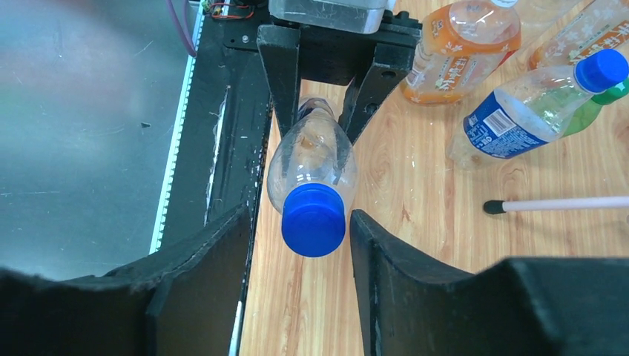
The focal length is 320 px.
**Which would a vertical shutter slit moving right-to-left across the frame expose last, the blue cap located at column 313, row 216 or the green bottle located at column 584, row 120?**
the blue cap

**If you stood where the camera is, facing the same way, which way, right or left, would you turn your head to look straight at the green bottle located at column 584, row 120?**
right

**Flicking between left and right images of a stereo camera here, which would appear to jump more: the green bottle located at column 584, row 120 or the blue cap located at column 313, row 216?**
the blue cap

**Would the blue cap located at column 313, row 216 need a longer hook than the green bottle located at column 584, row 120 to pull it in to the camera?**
no

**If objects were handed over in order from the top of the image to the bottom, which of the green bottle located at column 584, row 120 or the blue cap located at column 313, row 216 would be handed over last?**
the blue cap

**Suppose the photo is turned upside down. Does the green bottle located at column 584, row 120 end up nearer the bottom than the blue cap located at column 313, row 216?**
yes

